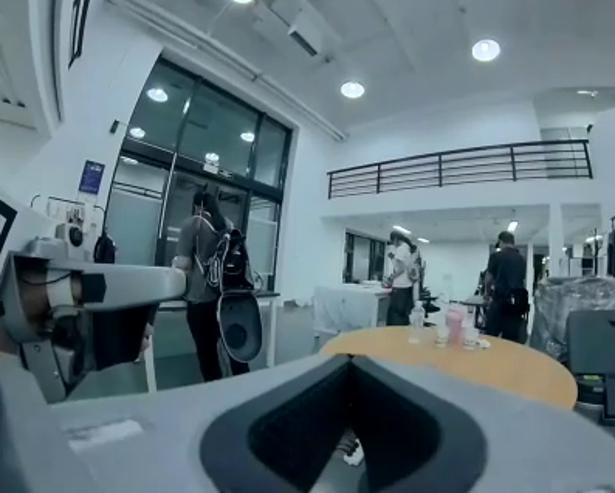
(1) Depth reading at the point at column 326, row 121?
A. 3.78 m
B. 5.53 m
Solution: B
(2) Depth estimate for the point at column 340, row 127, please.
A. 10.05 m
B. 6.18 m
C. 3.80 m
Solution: B
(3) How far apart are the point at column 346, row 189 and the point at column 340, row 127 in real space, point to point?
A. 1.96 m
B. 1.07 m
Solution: A
